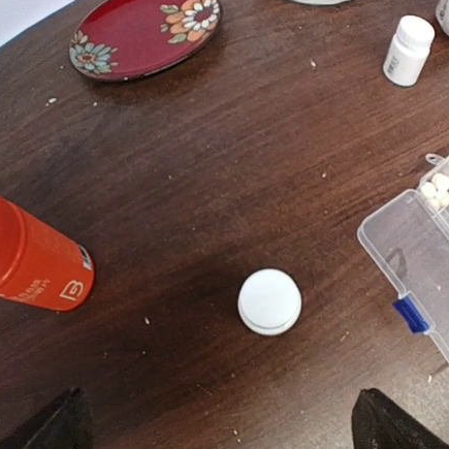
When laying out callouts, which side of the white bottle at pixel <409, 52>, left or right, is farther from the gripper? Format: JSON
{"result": "right"}

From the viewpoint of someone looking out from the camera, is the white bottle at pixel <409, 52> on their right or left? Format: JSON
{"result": "right"}

